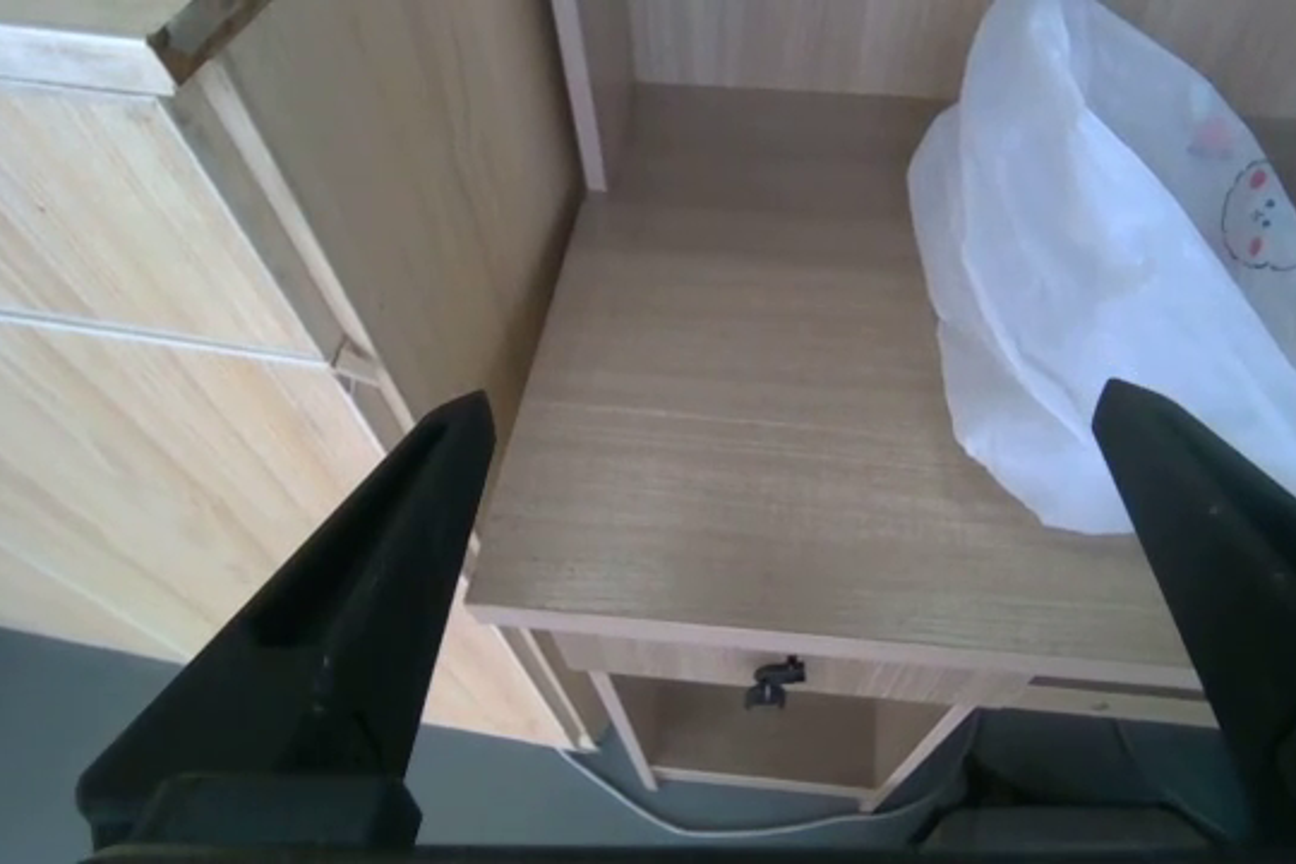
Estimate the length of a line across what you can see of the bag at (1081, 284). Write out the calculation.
Actual size ≈ 22.2 cm
Edges: (940, 338), (1293, 206)
Size in the image = √((1293 − 940)² + (338 − 206)²) = 377 px
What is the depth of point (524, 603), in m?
0.402
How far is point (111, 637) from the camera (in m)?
0.966
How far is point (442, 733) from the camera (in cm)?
104.2
